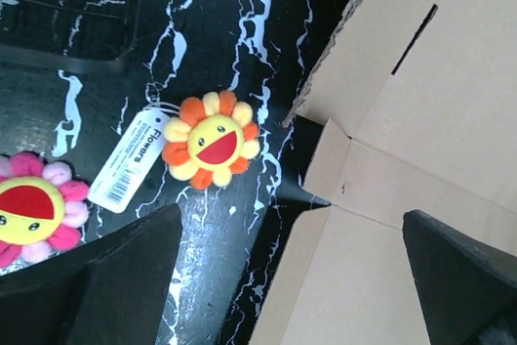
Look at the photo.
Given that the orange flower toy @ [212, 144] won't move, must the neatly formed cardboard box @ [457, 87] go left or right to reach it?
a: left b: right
a
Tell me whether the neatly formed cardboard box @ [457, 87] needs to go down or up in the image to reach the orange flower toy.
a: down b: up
a
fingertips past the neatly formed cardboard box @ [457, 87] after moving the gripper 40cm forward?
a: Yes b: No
a
